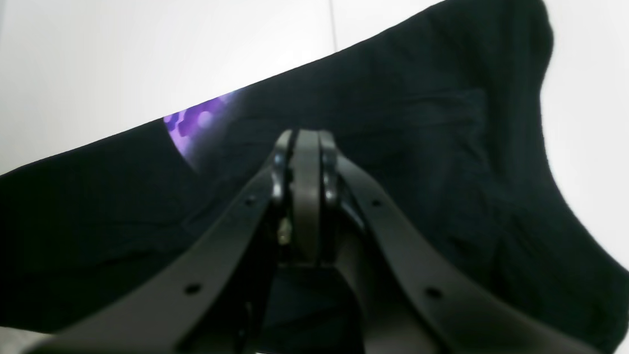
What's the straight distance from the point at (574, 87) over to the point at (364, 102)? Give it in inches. roughly 4.7 inches
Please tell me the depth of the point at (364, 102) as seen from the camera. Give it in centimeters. roughly 21.4 centimeters
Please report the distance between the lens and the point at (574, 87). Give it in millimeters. roughly 172 millimeters
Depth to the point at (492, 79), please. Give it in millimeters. roughly 186 millimeters
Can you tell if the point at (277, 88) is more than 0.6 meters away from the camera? no
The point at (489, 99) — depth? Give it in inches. roughly 7.4 inches
